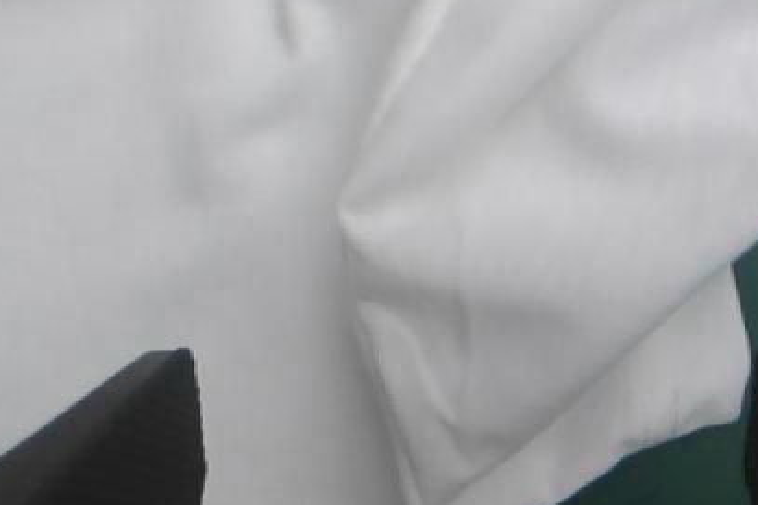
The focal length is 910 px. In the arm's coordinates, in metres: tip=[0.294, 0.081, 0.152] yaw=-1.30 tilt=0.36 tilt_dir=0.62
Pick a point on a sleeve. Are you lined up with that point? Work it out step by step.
Sleeve: pixel (642, 60)
Going straight down, the gripper lands at: (496, 343)
Offset right in the image ~ 0.025 m
Offset up in the image ~ 0.052 m
Image right, in the arm's axes = (cos(yaw), sin(yaw)) = (cos(-1.30), sin(-1.30)) = (0.267, -0.964)
Image up, in the arm's axes = (-sin(yaw), cos(yaw)) = (0.964, 0.267)
Move = offset right * image right + offset up * image up = 0.025 * (0.267, -0.964) + 0.052 * (0.964, 0.267) = (0.057, -0.010) m
Target = tip + move = (0.294, 0.081) + (0.057, -0.010) = (0.351, 0.071) m
Distance to move = sqrt(0.057**2 + (-0.010)**2) = 0.058 m
Lined up (within 0.02 m)? 0.058 >= 0.02, so no
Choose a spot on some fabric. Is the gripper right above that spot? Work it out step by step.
Fabric: pixel (400, 95)
Going straight down, the gripper lands at: (496, 343)
Offset right in the image ~ -0.019 m
Offset up in the image ~ 0.045 m
Image right, in the arm's axes = (cos(yaw), sin(yaw)) = (cos(-1.30), sin(-1.30)) = (0.267, -0.964)
Image up, in the arm's axes = (-sin(yaw), cos(yaw)) = (0.964, 0.267)
Move = offset right * image right + offset up * image up = -0.019 * (0.267, -0.964) + 0.045 * (0.964, 0.267) = (0.038, 0.030) m
Target = tip + move = (0.294, 0.081) + (0.038, 0.030) = (0.332, 0.111) m
Distance to move = sqrt(0.038**2 + 0.030**2) = 0.048 m
Lined up (within 0.02 m)? 0.048 >= 0.02, so no
